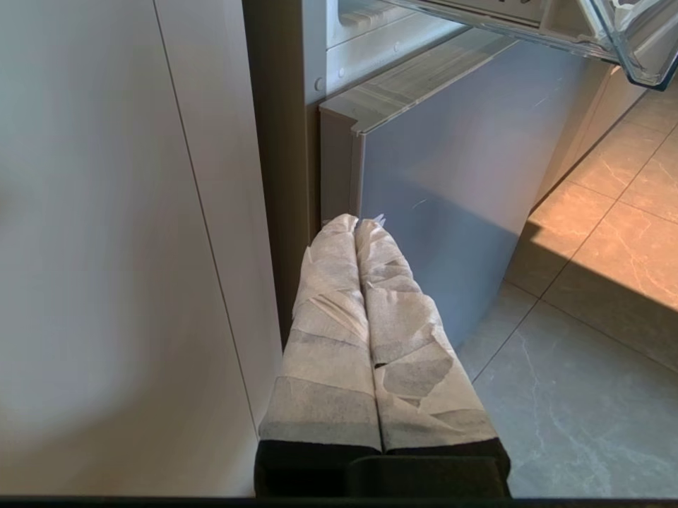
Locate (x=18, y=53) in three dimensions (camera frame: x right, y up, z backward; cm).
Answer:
(-16.3, 10.2, -22.5)

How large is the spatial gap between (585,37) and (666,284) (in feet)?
4.425

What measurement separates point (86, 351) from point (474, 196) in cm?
51.8

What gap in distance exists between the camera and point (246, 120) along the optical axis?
1.226 ft

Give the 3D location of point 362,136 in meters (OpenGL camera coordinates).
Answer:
(0.018, 0.091, -0.361)

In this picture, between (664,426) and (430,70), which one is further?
(664,426)

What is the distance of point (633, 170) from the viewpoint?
1.807m

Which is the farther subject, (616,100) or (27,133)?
(616,100)

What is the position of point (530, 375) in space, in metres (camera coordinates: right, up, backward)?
(0.469, -0.298, -1.155)

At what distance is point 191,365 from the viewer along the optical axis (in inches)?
18.63

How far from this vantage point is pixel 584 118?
139.6 centimetres

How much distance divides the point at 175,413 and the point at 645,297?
1.352 m

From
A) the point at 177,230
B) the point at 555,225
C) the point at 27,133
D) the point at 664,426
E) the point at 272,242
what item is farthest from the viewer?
the point at 555,225

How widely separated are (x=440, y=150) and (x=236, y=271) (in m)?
0.242

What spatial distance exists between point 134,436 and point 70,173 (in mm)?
298

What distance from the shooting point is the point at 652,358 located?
120.0 cm

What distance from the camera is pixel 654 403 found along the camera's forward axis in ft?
3.638

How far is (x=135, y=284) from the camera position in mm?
360

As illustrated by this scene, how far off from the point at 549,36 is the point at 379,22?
0.150 meters

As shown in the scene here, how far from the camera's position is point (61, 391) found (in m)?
0.349

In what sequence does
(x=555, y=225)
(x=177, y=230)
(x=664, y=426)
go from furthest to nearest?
(x=555, y=225) → (x=664, y=426) → (x=177, y=230)

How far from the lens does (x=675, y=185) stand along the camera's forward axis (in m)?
1.741

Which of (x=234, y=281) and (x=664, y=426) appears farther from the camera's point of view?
(x=664, y=426)
